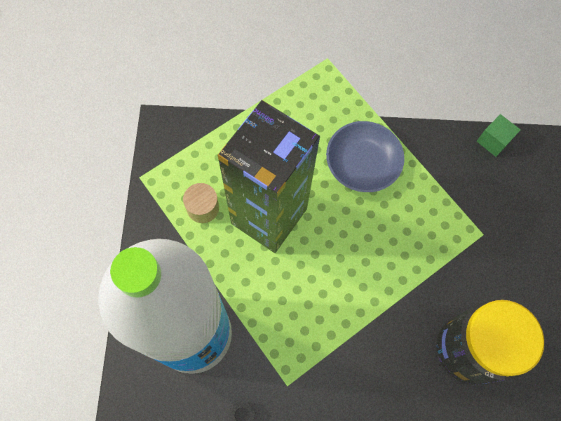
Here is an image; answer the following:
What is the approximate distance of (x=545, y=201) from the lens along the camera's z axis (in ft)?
2.393

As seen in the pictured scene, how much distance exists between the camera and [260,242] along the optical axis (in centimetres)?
69.7

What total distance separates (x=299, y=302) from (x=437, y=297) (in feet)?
0.536

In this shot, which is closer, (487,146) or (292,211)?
(292,211)

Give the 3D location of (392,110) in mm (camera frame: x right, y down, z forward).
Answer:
(298, -266, 1549)

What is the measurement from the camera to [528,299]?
27.08 inches

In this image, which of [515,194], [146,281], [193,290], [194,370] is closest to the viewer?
[146,281]

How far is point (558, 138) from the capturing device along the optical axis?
0.759 m

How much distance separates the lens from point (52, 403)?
1289mm

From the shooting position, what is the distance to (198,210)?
682mm

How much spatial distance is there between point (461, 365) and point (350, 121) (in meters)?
0.334

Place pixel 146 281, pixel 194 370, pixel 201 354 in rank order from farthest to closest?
pixel 194 370 → pixel 201 354 → pixel 146 281

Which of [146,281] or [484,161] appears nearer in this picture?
[146,281]

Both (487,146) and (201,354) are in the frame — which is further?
(487,146)

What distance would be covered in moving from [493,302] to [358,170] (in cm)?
24.3

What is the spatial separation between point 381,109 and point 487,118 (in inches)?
11.17

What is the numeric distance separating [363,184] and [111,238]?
86.8 cm

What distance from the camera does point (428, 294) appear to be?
2.256ft

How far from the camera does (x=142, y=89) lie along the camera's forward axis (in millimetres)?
1557

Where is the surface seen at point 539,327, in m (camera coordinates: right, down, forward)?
(0.250, 0.113, 0.562)

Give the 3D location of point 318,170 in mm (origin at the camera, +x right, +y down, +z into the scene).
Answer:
(48, -50, 737)

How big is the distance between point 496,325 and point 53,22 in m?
1.496

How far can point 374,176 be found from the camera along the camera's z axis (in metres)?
0.732
